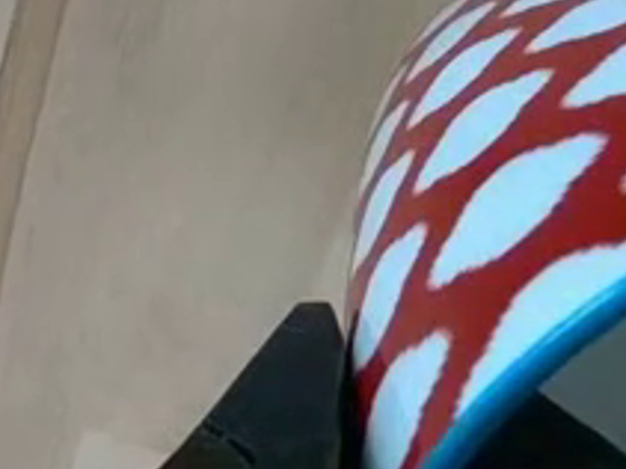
Question: Which is nearer to the camera, would you say: the point at (x=547, y=48) or the point at (x=253, y=135)? Answer in a sentence.
Answer: The nearer to the camera, of the point at (x=547, y=48) and the point at (x=253, y=135), is the point at (x=547, y=48).

Question: What depth does the camera see the point at (x=366, y=336) at? Round it. Answer in a sentence.
Answer: From where the picture was taken, the point at (x=366, y=336) is about 9 cm away.

Question: Work out whether the point at (x=90, y=66) or the point at (x=381, y=330) is the more distant one. Answer in a sentence.
Answer: Of the point at (x=90, y=66) and the point at (x=381, y=330), the one with the larger depth is the point at (x=90, y=66).

Question: Please report the distance between the lens and the point at (x=179, y=307). Round it. Answer in a sentence.
Answer: Looking through the camera, the point at (x=179, y=307) is about 24 cm away.

Question: Between the point at (x=547, y=48) and the point at (x=493, y=274), what's the distance? Round it. Answer in a sentence.
Answer: Taking depth into account, the point at (x=547, y=48) and the point at (x=493, y=274) are 3 cm apart.

Question: Estimate the distance between the camera and the point at (x=493, y=274). Round it. Answer in a sentence.
Answer: Relative to the camera, the point at (x=493, y=274) sits at a depth of 7 cm.

Question: What is the Euclidean distance between the point at (x=366, y=336) and the point at (x=179, y=307)? Round it. Answer in a sentence.
Answer: The point at (x=366, y=336) and the point at (x=179, y=307) sit about 16 cm from each other.

